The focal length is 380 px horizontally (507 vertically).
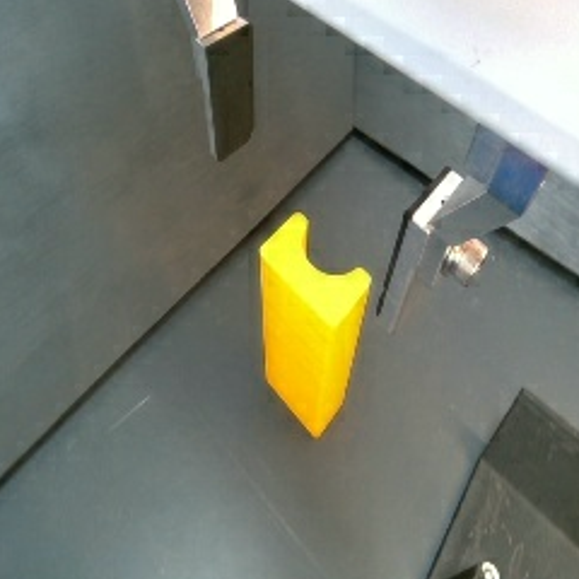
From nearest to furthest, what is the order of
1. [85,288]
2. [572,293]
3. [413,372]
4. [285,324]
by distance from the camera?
[285,324] < [85,288] < [413,372] < [572,293]

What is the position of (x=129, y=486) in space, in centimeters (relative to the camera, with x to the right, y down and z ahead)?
(-9.8, 9.0, 22.7)

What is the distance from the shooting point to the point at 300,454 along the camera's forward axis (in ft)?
0.780

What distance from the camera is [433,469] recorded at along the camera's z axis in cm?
23.5

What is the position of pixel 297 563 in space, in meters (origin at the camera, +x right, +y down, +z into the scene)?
(0.005, 0.115, 0.210)

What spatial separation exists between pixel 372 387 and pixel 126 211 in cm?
19.2

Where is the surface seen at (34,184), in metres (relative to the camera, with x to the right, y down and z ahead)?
(-0.156, -0.048, 0.226)

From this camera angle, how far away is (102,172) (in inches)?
9.73

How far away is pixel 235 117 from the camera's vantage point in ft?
0.469

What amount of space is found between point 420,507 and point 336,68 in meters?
0.292

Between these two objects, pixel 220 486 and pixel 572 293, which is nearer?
pixel 220 486

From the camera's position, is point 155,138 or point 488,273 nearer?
point 155,138

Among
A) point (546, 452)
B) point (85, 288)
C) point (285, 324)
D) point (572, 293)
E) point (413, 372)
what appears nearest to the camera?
point (285, 324)

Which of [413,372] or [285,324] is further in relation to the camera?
[413,372]

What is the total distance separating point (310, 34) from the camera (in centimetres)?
34.3

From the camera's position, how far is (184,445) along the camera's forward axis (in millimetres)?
239

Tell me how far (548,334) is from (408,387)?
0.115 meters

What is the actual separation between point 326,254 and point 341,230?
25mm

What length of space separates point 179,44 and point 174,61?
0.011 meters

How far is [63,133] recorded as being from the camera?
9.23 inches

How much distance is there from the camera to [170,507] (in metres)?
0.222

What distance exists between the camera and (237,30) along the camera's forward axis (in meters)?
0.123

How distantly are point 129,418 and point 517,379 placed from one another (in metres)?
0.265
